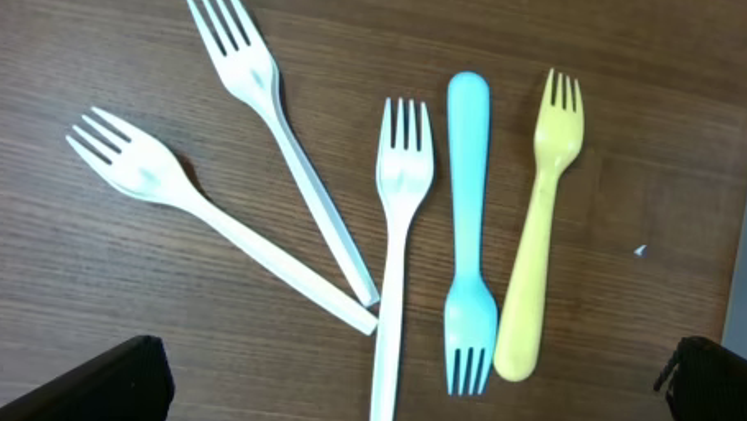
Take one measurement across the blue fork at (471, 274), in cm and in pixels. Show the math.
Physical span ≈ 15.7 cm
Edge pixels: (471, 73), (471, 393)
Span in pixels = 393 - 73 = 320 px
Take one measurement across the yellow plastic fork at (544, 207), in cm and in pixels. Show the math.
Physical span ≈ 15.7 cm
Edge pixels: (512, 381), (569, 79)
Span in pixels = √((569 - 512)² + (381 - 79)²) = 307 px
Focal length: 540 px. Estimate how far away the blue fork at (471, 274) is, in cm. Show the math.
Distance = focal length × physical span / span in pixels = 540 × 15.7 / 320 = 26.5 cm
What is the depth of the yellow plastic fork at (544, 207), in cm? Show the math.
Distance = focal length × physical span / span in pixels = 540 × 15.7 / 307 = 27.6 cm
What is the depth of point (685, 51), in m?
0.305
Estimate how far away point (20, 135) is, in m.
0.244
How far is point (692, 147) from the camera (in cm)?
29.4
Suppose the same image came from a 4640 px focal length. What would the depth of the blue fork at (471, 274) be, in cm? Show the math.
Distance = focal length × physical span / span in pixels = 4640 × 15.7 / 320 = 227.7 cm
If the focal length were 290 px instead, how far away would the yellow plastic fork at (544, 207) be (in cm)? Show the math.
Distance = focal length × physical span / span in pixels = 290 × 15.7 / 307 = 14.8 cm
